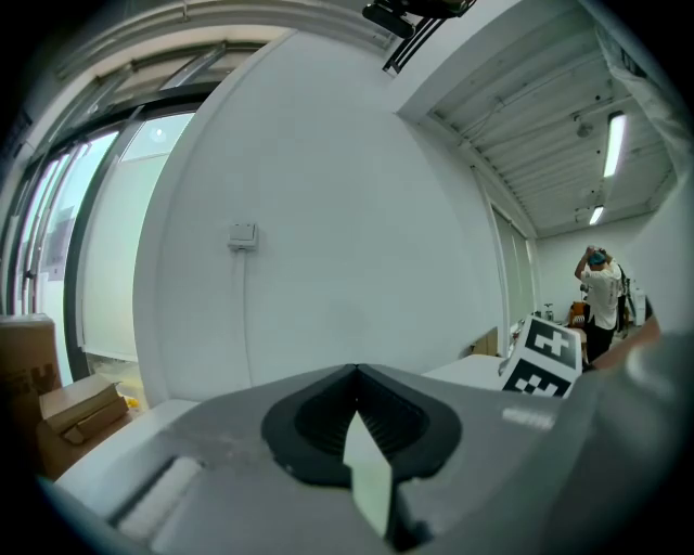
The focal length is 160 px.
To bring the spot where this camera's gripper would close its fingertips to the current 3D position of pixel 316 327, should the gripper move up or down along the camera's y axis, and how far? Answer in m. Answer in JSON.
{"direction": "down", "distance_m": 0.096}

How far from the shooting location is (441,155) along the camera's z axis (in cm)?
105.0

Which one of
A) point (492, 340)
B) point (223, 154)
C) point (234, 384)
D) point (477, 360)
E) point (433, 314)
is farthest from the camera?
point (492, 340)

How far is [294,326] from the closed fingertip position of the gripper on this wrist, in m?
0.427

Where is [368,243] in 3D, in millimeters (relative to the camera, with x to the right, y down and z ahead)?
(65, -153, 632)

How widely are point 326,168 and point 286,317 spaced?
1.966ft

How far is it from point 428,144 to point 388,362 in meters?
1.526

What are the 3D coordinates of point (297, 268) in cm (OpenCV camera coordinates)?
(-17.5, -4.4, 51.2)

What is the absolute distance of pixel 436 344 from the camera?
732 millimetres

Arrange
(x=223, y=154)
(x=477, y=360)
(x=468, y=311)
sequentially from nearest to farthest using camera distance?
(x=223, y=154), (x=477, y=360), (x=468, y=311)

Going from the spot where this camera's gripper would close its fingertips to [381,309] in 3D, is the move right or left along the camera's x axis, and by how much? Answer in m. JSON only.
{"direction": "right", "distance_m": 0.106}

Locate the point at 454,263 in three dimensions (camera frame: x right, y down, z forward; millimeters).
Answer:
(613, -108, 874)

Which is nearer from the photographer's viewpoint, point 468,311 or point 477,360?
point 477,360

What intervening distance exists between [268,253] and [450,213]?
1084mm

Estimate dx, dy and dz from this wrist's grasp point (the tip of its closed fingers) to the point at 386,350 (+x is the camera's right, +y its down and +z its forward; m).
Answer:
(0.128, 0.216, 0.494)

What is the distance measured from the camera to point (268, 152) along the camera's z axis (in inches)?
19.48

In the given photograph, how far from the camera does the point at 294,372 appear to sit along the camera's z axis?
0.460 m

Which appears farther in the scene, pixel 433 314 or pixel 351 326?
pixel 433 314

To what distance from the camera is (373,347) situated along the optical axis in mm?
582

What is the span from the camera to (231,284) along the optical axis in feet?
1.382

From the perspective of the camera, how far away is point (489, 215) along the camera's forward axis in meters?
1.281

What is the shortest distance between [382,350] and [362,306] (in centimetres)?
19.2

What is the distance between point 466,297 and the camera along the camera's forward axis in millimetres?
900

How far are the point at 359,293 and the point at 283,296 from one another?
0.862ft

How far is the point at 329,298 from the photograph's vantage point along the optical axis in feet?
1.781

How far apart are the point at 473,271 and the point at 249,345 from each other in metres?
1.294

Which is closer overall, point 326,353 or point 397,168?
point 326,353
